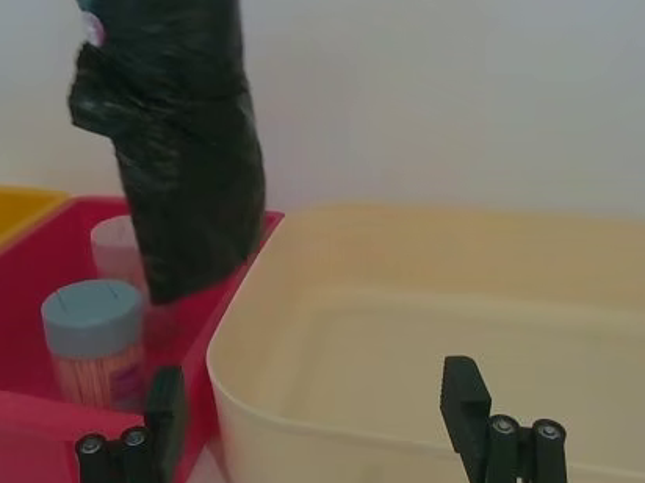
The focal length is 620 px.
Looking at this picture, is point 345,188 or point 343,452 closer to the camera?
point 343,452

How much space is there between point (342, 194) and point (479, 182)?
11.3 cm

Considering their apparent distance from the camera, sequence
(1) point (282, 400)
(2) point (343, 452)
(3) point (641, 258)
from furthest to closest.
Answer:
(3) point (641, 258)
(1) point (282, 400)
(2) point (343, 452)

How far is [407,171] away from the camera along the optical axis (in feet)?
1.692

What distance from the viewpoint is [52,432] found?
25.4 centimetres

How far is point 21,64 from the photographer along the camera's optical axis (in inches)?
20.37

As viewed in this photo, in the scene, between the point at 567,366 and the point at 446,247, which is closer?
the point at 567,366

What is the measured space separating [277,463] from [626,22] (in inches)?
15.57

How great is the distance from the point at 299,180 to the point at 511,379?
235 millimetres

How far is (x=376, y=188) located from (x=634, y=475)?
0.330 metres

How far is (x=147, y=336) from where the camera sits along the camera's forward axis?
405 mm

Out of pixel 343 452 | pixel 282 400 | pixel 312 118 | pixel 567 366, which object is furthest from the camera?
pixel 312 118

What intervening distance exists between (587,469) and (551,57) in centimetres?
33.3

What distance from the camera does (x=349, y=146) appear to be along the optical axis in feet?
1.680

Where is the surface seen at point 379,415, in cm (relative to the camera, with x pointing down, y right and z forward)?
(10.3, 3.3, 36.9)

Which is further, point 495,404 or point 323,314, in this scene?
point 323,314

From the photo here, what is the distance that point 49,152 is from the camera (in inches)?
21.55

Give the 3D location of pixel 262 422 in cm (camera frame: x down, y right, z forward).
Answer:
(7.4, -2.5, 25.2)

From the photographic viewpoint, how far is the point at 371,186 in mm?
524

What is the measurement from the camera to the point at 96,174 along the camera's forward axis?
550 millimetres

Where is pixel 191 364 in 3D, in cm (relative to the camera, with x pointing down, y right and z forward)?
(5.8, -6.2, 28.9)

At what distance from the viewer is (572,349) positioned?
1.428 feet

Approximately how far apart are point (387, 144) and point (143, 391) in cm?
28.1
